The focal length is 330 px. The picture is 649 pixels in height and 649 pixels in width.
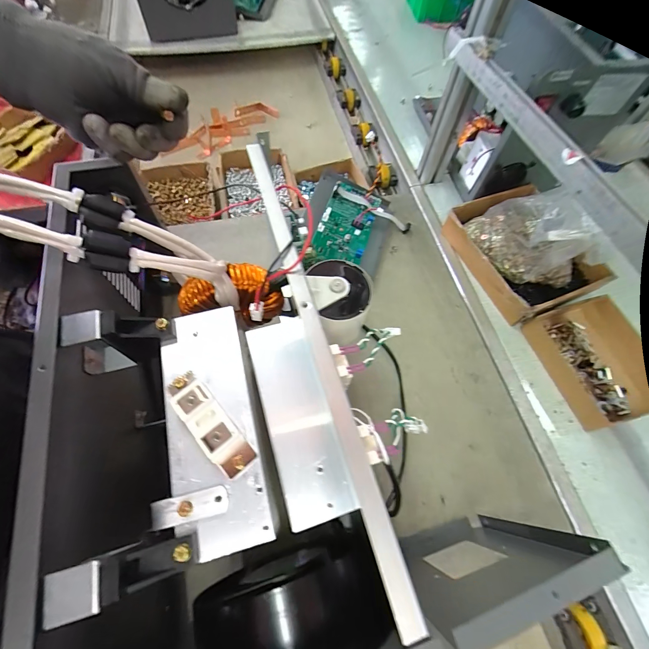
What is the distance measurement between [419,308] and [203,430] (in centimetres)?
38.1

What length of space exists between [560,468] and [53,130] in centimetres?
104.1

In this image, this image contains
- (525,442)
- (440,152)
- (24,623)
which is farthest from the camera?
(440,152)

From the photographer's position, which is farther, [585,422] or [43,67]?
[585,422]

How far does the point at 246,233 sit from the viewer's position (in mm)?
597

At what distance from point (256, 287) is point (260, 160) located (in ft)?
0.417

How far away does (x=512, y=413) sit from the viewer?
1.514 ft

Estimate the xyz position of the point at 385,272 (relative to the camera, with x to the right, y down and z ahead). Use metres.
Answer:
(0.104, -0.088, 0.552)

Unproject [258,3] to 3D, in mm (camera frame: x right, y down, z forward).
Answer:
(-167, -818, 833)

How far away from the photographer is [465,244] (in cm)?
54.8

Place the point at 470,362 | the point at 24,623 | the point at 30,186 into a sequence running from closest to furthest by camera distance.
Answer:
the point at 24,623 < the point at 30,186 < the point at 470,362

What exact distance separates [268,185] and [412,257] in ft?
1.088

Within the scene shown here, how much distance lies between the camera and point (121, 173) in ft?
1.170

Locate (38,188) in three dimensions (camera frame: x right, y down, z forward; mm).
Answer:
(-224, -107, 255)

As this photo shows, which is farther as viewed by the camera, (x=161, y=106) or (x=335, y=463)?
(x=161, y=106)

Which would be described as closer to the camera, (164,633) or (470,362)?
(164,633)

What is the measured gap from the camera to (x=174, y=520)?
0.227m

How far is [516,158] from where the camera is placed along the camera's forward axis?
52.9 cm

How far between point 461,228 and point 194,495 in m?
0.525

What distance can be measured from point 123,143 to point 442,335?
456 mm

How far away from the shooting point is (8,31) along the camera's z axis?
8.99 inches

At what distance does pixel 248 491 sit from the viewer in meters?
0.239

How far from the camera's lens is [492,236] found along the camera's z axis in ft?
1.664
